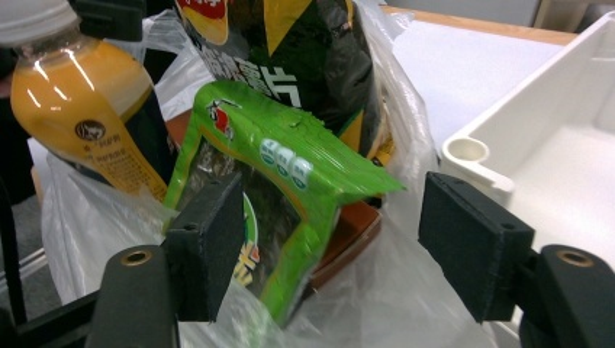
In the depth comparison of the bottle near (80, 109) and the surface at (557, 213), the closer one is the bottle near (80, 109).
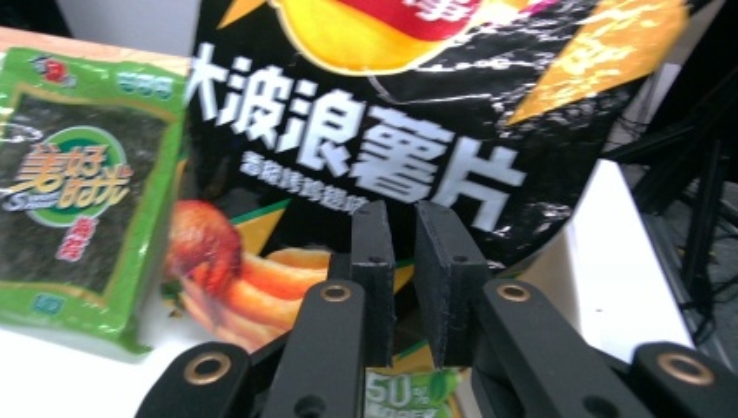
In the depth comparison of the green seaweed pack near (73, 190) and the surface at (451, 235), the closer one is the surface at (451, 235).
